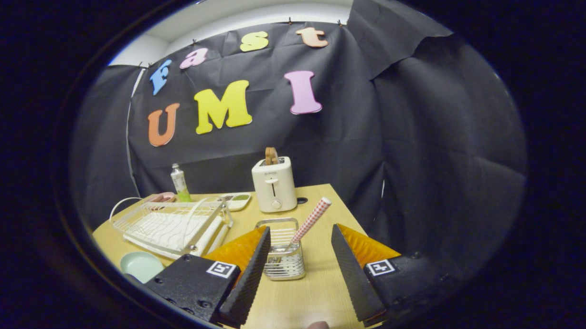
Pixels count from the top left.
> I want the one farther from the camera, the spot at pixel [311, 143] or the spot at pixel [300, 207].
The spot at pixel [311, 143].
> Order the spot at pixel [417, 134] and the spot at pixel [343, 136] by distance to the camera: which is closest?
The spot at pixel [417, 134].
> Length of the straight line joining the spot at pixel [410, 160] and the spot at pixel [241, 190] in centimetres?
88.6 cm.
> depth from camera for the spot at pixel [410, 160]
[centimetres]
55.7 cm.
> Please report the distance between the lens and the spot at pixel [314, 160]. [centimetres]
81.1 cm.
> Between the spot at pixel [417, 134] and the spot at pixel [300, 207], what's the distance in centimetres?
59.8 cm.
